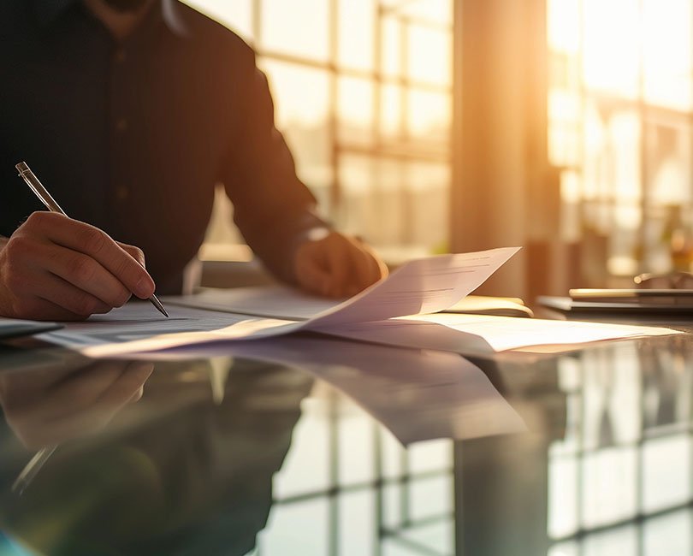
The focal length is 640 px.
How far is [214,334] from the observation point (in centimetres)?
40

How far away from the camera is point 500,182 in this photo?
12.5 ft

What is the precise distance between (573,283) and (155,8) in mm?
2290

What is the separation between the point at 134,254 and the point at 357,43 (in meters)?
2.95

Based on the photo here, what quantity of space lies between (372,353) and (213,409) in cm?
17

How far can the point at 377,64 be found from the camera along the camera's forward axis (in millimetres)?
3334

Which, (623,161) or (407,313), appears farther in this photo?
(623,161)

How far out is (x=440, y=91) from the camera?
12.2 ft

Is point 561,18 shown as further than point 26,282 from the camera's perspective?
Yes

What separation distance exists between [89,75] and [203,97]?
0.92 feet

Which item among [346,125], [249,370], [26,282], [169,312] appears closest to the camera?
[249,370]

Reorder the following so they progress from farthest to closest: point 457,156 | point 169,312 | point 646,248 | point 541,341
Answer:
point 646,248 > point 457,156 > point 169,312 > point 541,341

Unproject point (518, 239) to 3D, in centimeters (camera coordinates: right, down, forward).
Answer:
(101, -23, 374)

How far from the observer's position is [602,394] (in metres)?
0.27

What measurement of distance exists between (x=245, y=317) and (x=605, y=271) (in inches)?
157

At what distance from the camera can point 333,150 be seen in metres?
3.12

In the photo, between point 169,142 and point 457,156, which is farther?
point 457,156

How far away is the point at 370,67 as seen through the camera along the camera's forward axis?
329cm

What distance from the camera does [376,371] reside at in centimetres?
32

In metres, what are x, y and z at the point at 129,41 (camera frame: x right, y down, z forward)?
(-0.45, -0.49, 1.31)

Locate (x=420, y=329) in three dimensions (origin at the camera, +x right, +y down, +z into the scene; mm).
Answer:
(57, 40, 489)

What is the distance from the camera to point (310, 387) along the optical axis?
0.28m

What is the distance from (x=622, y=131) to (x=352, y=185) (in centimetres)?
221
